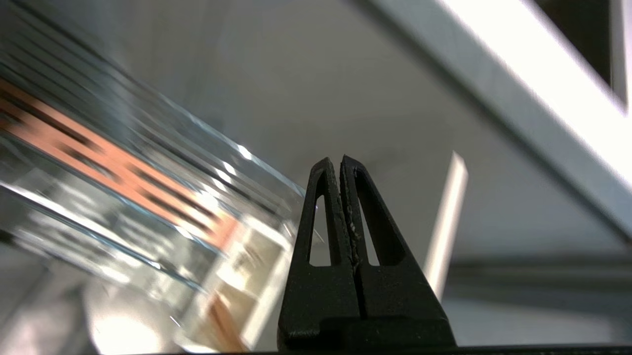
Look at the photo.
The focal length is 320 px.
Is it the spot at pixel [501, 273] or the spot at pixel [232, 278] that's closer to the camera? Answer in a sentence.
It looks like the spot at pixel [232, 278] is nearer.
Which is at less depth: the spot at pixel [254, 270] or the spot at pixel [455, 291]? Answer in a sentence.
The spot at pixel [254, 270] sits closer.
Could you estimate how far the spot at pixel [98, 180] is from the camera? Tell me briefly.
39.6 cm or so.
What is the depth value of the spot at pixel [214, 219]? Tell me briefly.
Approximately 43.2 cm.
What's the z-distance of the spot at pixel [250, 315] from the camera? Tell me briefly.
Depth: 41.4 cm.
